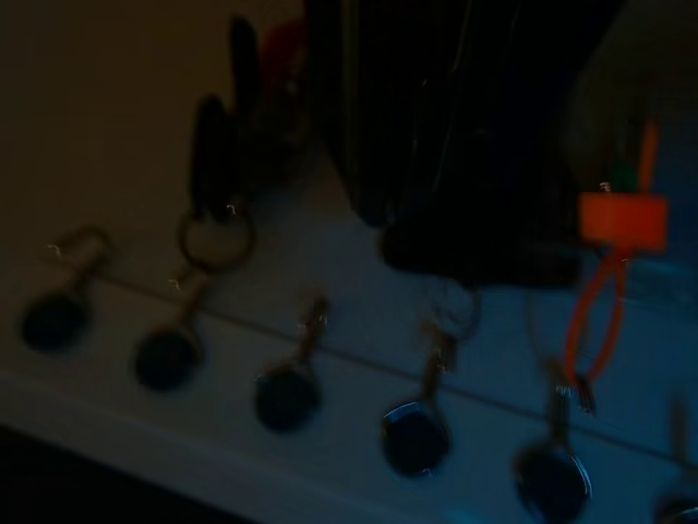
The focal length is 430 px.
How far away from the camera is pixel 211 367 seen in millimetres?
158

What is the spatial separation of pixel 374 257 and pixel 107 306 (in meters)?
0.104

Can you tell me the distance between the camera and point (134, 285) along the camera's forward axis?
16.6 centimetres

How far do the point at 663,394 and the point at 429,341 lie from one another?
0.078 m

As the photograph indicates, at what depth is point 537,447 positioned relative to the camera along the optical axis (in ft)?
0.470

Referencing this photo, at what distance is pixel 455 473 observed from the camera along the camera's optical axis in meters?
0.144

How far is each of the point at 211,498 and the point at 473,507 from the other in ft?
0.297

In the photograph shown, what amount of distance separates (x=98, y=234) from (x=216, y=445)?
95 mm

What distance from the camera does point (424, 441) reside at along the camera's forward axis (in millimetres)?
147

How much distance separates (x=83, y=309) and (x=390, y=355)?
11.9 centimetres

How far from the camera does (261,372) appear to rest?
0.156 metres

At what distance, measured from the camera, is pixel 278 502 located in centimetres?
14.9

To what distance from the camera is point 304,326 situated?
0.158 m

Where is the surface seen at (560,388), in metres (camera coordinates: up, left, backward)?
(-0.040, -0.072, -0.146)

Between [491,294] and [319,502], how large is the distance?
9.4cm

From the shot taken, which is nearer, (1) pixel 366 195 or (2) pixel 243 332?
(1) pixel 366 195

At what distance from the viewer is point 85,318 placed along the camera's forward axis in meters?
0.165

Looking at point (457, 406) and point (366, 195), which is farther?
point (457, 406)

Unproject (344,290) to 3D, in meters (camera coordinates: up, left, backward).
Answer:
(-0.008, 0.002, -0.160)

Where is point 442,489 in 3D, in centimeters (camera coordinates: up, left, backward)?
(-7.3, -3.1, -14.3)

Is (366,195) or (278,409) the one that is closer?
(366,195)
